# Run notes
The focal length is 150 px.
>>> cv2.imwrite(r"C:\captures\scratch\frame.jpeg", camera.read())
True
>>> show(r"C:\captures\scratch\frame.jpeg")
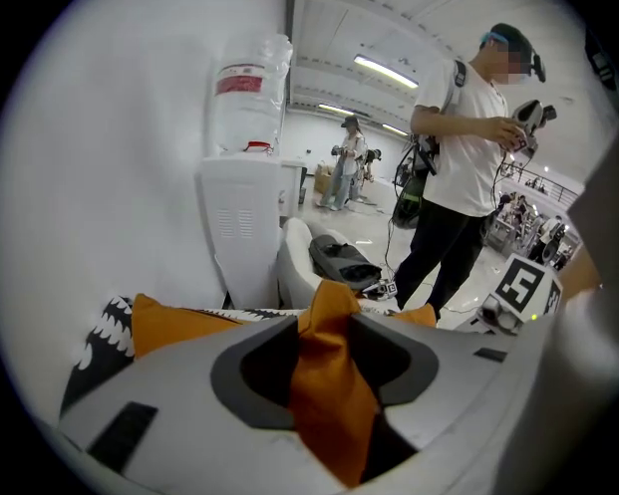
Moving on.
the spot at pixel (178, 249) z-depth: 0.39 m
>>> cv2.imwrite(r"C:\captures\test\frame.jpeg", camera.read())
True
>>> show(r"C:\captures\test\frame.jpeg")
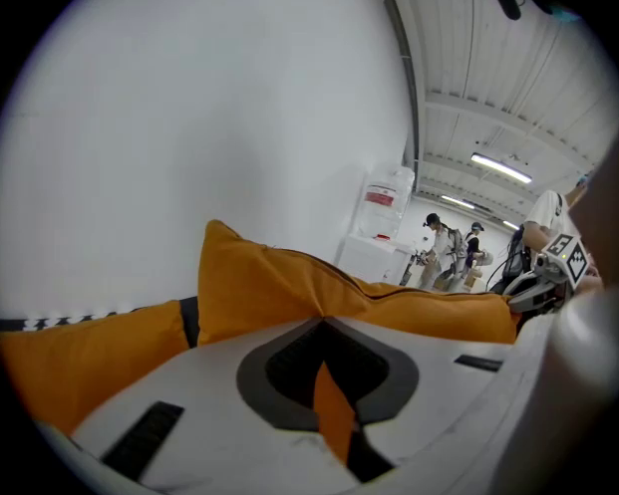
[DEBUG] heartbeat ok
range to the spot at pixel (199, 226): 0.30 m
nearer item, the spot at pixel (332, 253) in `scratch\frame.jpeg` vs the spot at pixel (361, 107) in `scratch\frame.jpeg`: The spot at pixel (332, 253) in `scratch\frame.jpeg`
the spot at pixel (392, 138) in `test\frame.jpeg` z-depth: 1.06 m
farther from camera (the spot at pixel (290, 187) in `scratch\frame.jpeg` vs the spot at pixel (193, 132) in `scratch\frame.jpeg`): The spot at pixel (290, 187) in `scratch\frame.jpeg`
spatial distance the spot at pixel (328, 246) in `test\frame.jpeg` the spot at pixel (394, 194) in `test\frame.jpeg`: 0.46 m
